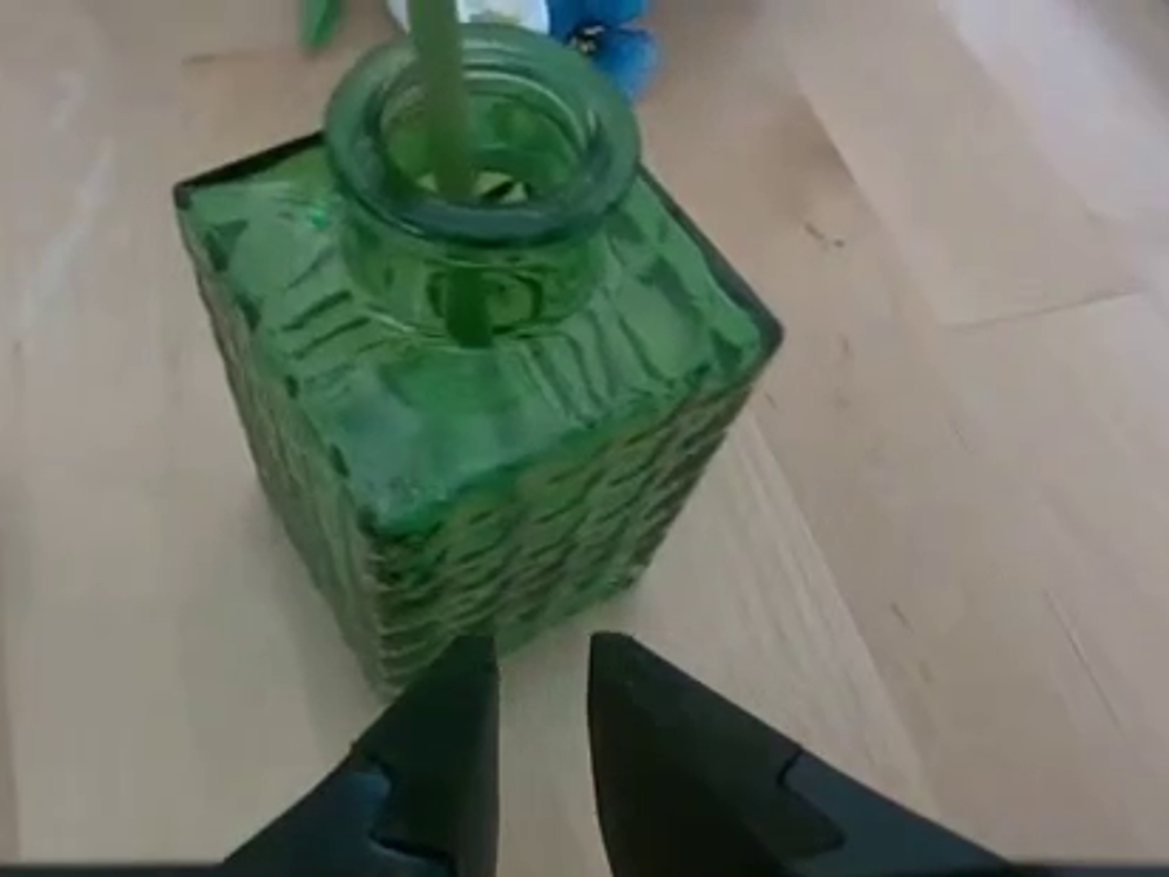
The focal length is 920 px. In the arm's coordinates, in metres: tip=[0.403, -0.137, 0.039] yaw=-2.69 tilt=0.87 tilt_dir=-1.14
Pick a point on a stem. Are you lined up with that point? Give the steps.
Stem: at (444, 100)
Where the gripper would land if lowered straight down: (516, 758)
Gap right in the picture ≈ -0.013 m
Gap up in the picture ≈ 0.042 m
Picture right, in the arm's axes = (cos(yaw), sin(yaw)) = (cos(-2.69), sin(-2.69)) = (-0.900, -0.436)
Picture up, in the arm's axes = (-sin(yaw), cos(yaw)) = (0.436, -0.900)
Move = gap right * picture right + gap up * picture up = -0.013 * (-0.900, -0.436) + 0.042 * (0.436, -0.900) = (0.030, -0.032) m
New position = tip + move = (0.403, -0.137) + (0.030, -0.032) = (0.433, -0.169) m
Distance to move = sqrt(0.030^2 + (-0.032)^2) = 0.044 m
Lined up (within 0.02 m)? 0.044 >= 0.02, so no
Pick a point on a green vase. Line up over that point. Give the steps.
Green vase: at (480, 353)
Where the gripper would land if lowered straight down: (516, 758)
Gap right in the picture ≈ -0.009 m
Gap up in the picture ≈ 0.025 m
Picture right, in the arm's axes = (cos(yaw), sin(yaw)) = (cos(-2.69), sin(-2.69)) = (-0.900, -0.436)
Picture up, in the arm's axes = (-sin(yaw), cos(yaw)) = (0.436, -0.900)
Move = gap right * picture right + gap up * picture up = -0.009 * (-0.900, -0.436) + 0.025 * (0.436, -0.900) = (0.019, -0.019) m
New position = tip + move = (0.403, -0.137) + (0.019, -0.019) = (0.422, -0.156) m
Distance to move = sqrt(0.019^2 + (-0.019)^2) = 0.027 m
Lined up already (within 0.02 m)? 0.027 >= 0.02, so no
